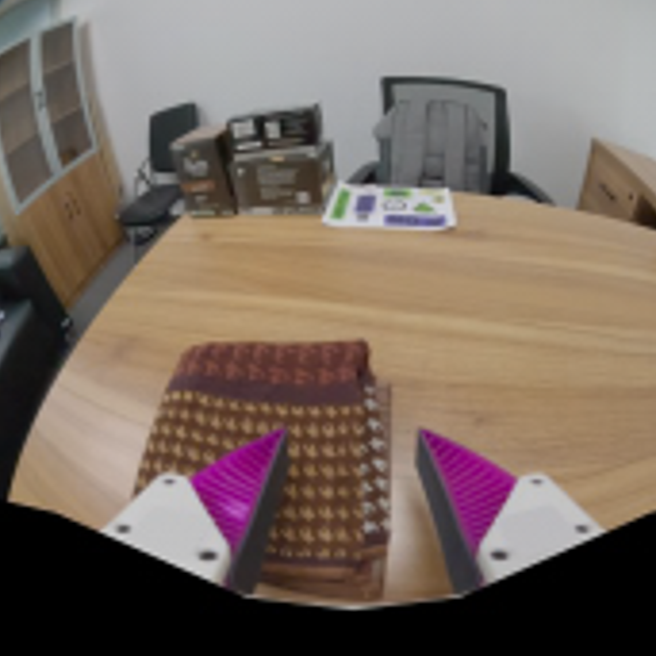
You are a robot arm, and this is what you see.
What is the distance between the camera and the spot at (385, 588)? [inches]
7in

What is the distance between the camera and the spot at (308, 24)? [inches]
41in

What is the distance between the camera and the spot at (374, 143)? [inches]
57in

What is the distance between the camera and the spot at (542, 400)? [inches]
10in

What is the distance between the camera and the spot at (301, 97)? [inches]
53in

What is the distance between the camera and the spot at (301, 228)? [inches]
19in

